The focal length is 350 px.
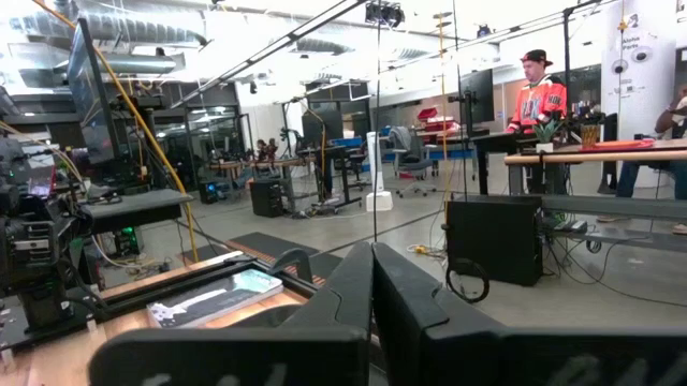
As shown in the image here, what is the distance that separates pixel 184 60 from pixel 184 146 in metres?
1.298

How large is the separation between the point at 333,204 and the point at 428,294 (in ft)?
15.583

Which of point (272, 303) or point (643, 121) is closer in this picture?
point (272, 303)

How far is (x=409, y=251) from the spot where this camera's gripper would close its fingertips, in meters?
3.076

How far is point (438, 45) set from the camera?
17.988ft

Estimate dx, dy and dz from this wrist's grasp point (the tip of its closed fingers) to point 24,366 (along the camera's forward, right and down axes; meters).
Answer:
(0.395, -0.474, 0.231)

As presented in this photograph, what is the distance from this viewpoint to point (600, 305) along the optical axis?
1.920 m

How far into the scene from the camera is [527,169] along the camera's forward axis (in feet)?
8.770

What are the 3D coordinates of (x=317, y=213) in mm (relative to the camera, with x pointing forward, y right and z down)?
(4799, -330, 252)

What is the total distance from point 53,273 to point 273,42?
4.854m

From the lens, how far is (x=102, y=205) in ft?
3.750

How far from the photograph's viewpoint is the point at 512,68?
16.872 feet

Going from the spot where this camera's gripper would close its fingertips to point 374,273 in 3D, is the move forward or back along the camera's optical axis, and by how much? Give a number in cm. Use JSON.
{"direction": "back", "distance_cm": 2.3}

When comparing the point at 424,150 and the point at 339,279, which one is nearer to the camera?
the point at 339,279

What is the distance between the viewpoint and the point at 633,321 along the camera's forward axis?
1751 mm

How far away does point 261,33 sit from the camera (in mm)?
5066

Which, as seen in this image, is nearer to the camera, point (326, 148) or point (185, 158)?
point (326, 148)

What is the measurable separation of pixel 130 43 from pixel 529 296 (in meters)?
4.987

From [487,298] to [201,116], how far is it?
4996 millimetres

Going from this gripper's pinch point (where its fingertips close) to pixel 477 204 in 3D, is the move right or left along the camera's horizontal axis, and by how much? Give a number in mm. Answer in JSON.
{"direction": "right", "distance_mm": 864}

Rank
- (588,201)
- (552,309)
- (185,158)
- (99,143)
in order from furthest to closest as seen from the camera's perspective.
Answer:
1. (185,158)
2. (588,201)
3. (552,309)
4. (99,143)

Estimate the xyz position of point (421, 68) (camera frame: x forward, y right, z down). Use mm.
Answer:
(5401, 1252, -1993)

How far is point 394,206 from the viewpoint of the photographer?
479.5 cm

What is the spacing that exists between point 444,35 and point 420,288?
5.645 metres

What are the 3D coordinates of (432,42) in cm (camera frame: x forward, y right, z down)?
(547.4, 144.1, -243.2)

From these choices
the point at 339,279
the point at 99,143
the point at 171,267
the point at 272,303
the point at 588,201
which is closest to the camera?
the point at 339,279

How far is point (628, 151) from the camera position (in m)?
2.110
